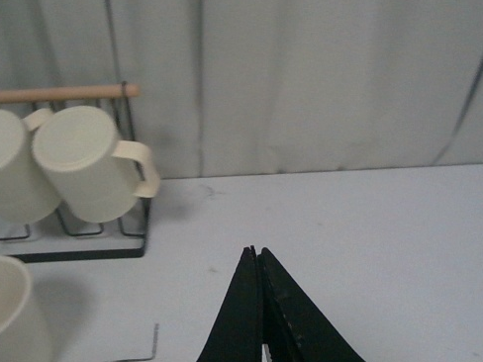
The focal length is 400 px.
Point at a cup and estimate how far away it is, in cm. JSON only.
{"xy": [79, 149], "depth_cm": 34.3}
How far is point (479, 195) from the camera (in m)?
0.516
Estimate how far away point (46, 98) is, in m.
0.404
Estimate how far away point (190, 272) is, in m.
0.421
